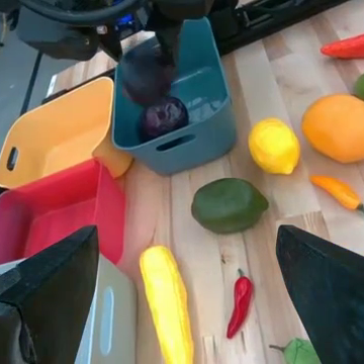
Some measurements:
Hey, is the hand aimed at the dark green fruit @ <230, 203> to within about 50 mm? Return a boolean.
False
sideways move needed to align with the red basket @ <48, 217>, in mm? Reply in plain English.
The TCP must translate sideways to align with the red basket @ <48, 217>, by 175 mm left.
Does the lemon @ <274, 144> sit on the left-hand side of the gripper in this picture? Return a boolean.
False
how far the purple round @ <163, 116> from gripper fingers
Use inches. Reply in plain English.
The distance from the fingertips to the purple round @ <163, 116> is 12.8 in.
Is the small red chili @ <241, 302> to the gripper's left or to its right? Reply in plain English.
To reach the small red chili @ <241, 302>, the hand has to go right.
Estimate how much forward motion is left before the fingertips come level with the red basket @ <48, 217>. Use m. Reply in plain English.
Counting only the direction the gripper points, the red basket @ <48, 217> is ahead of the jaw tips by 0.348 m.
